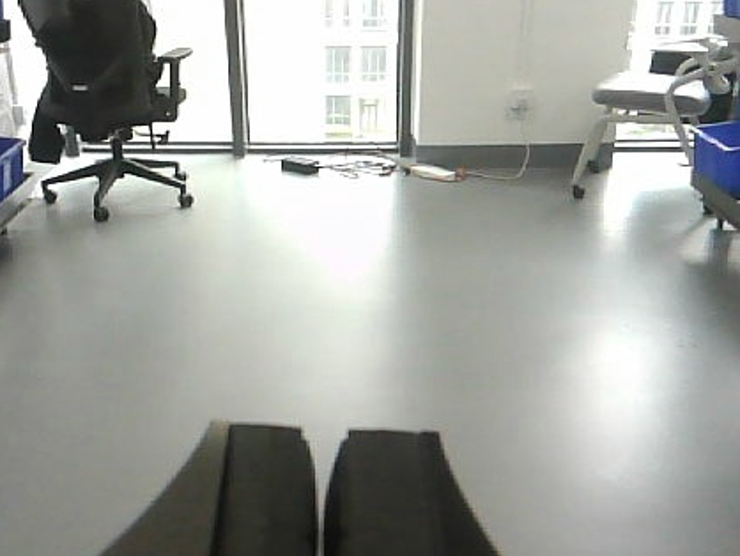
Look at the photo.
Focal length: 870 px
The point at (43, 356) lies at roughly 230.1 centimetres from the camera.
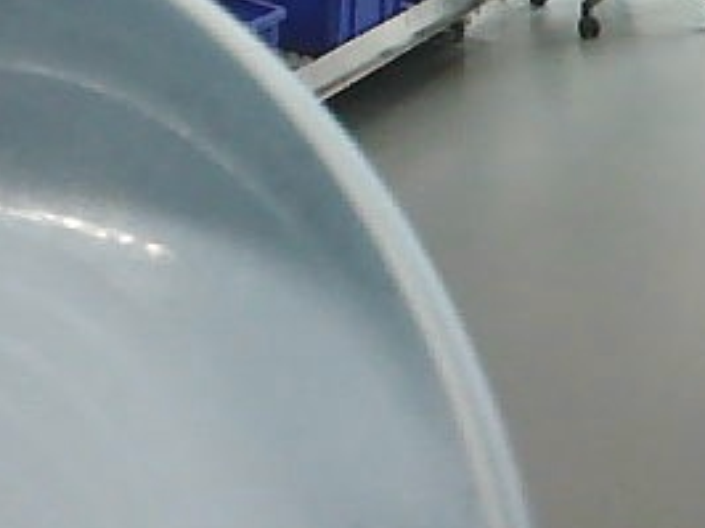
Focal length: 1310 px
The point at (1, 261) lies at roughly 18.3 centimetres from the camera.
